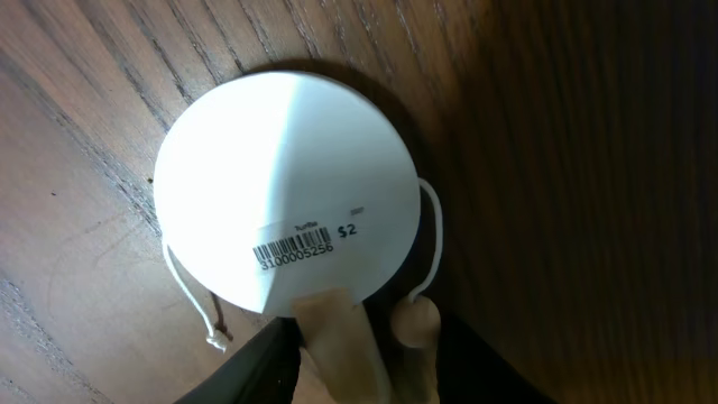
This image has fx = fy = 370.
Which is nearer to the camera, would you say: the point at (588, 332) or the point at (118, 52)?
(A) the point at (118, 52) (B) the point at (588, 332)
A
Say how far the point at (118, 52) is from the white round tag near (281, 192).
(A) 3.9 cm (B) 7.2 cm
A
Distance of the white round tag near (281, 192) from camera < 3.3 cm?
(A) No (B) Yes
A
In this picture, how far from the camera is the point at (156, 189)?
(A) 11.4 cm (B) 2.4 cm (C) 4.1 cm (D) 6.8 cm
D
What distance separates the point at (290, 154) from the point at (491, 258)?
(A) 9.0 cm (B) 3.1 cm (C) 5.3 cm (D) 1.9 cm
C
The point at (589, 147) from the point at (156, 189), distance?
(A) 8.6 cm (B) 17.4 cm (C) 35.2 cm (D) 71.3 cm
A
